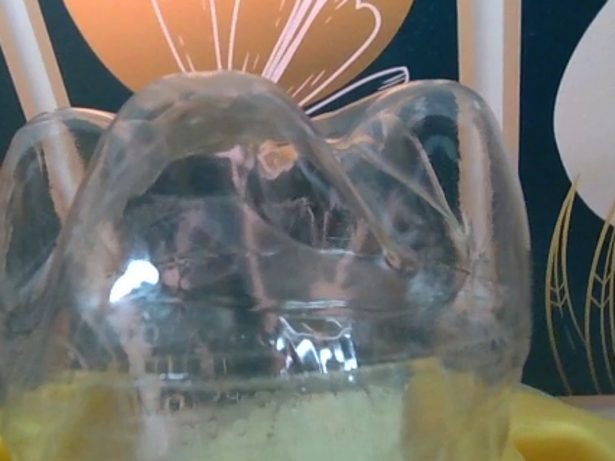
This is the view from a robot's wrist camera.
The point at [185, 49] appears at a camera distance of 42.3 cm.
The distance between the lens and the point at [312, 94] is 43.6 cm.
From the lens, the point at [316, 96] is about 43.7 cm away.
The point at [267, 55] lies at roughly 42.2 cm from the camera.
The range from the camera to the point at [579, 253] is 49.4 cm.
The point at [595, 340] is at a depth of 53.7 cm.
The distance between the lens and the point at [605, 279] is 50.5 cm.
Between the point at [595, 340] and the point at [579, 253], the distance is 9.5 cm.
